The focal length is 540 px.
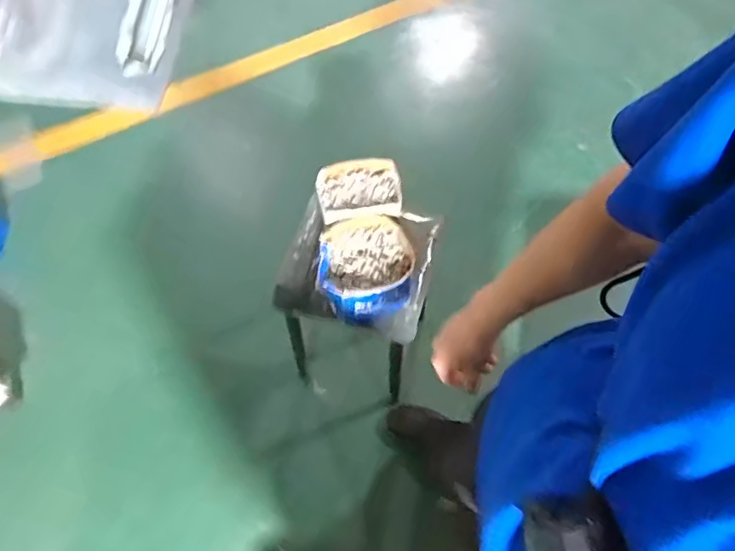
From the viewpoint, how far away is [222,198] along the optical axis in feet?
5.744

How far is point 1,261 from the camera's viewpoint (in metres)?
1.506

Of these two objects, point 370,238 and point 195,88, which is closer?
point 370,238

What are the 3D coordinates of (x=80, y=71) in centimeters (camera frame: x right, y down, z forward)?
(-45.7, -32.5, 85.6)

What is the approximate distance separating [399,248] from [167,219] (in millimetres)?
1030

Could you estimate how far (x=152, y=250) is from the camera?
166.9cm

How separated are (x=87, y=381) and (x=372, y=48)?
1.431 metres

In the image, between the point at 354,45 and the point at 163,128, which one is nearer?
the point at 163,128

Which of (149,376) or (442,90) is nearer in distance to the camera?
(149,376)

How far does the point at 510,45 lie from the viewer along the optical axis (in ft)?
6.088

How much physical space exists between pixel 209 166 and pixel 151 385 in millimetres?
711

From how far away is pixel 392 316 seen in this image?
0.971 m

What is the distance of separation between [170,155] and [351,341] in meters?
0.906

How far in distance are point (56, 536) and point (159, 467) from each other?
272 mm

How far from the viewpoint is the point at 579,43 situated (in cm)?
181.2

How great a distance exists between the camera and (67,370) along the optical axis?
1549 mm

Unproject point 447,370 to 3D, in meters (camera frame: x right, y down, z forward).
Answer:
(0.089, 0.106, 0.603)

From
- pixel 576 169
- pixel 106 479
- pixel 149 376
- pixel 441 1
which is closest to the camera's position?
pixel 106 479

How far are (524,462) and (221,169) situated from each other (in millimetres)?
1557

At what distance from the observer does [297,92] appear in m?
1.828

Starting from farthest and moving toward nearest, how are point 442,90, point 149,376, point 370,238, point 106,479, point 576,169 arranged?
1. point 442,90
2. point 576,169
3. point 149,376
4. point 106,479
5. point 370,238

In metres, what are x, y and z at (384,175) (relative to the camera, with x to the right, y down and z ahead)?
(0.031, -0.183, 0.982)

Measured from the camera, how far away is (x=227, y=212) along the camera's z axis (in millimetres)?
1737
